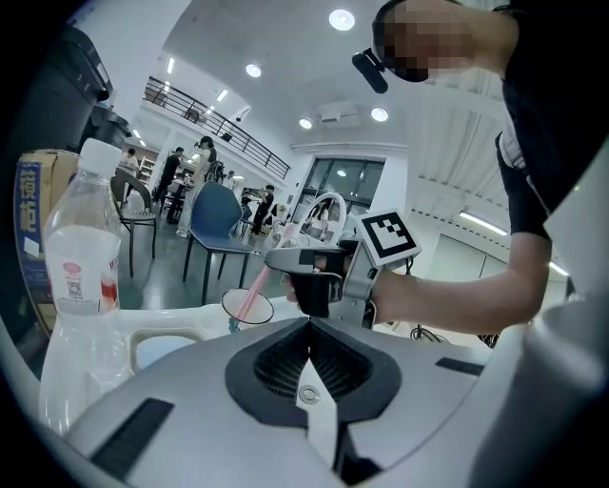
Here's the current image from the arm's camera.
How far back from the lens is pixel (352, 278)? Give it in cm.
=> 14.0 cm.
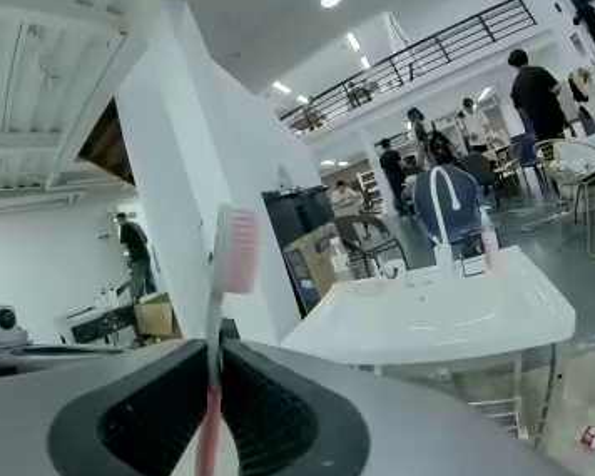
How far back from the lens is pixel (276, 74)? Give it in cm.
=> 563.7 cm.
